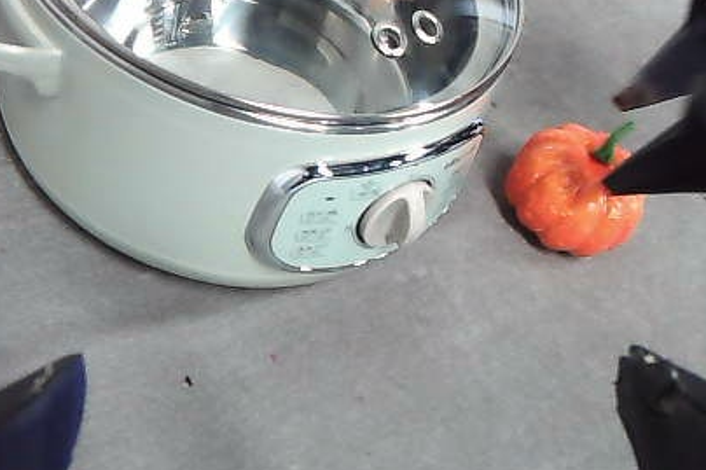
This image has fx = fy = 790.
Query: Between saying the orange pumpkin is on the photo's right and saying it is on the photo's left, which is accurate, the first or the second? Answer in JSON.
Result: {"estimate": "the first"}
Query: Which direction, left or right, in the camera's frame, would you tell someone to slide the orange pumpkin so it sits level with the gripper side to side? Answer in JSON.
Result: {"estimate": "left"}
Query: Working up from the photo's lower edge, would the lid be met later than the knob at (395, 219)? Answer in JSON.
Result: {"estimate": "yes"}
